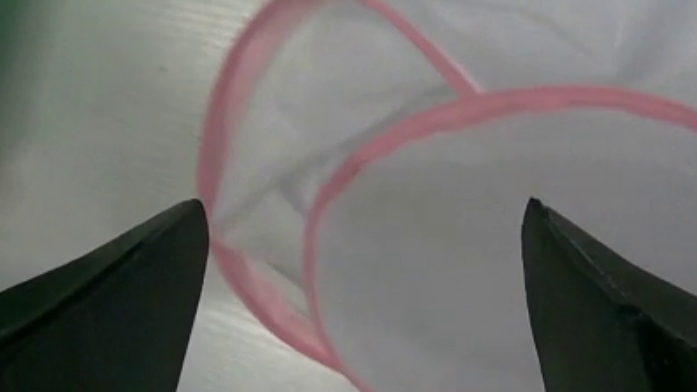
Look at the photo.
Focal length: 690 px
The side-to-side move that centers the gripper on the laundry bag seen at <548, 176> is 6.7 cm to the right.
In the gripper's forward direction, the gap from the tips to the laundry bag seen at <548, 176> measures 7.7 cm.
